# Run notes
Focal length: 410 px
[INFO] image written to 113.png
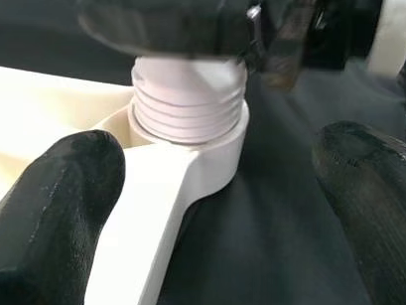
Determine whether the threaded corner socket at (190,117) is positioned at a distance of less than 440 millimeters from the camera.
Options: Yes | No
Yes
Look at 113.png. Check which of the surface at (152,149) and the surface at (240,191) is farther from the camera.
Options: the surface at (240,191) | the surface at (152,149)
the surface at (240,191)
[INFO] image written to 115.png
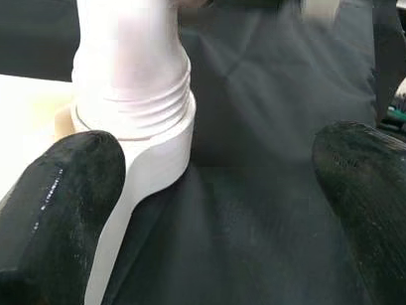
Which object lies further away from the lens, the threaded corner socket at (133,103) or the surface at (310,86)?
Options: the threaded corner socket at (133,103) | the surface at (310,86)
the surface at (310,86)
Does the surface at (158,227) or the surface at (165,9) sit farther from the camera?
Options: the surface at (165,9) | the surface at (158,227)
the surface at (158,227)
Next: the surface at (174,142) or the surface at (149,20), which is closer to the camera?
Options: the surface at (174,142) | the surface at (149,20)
the surface at (149,20)
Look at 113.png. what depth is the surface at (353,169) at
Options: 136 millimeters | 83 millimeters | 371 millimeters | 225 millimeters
83 millimeters
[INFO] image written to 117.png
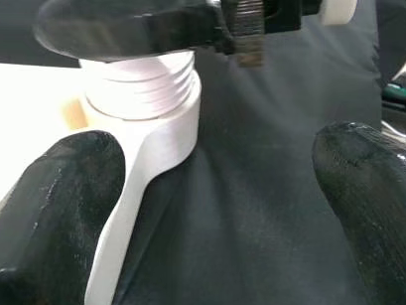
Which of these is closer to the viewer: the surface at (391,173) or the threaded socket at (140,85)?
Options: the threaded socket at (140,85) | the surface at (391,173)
the surface at (391,173)
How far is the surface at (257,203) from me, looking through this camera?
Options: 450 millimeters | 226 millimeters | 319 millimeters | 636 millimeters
226 millimeters
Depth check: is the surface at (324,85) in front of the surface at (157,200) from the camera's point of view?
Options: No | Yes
No
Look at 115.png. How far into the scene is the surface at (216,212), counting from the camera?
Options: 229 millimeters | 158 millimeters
229 millimeters
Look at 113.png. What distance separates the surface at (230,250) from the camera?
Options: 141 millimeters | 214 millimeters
214 millimeters
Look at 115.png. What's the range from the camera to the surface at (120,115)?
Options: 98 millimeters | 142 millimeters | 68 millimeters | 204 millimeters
204 millimeters
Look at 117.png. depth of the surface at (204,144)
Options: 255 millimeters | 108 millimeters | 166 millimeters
255 millimeters
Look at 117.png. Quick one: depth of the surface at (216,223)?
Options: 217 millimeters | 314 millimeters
217 millimeters
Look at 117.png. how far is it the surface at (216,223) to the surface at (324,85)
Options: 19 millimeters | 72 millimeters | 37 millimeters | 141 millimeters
141 millimeters
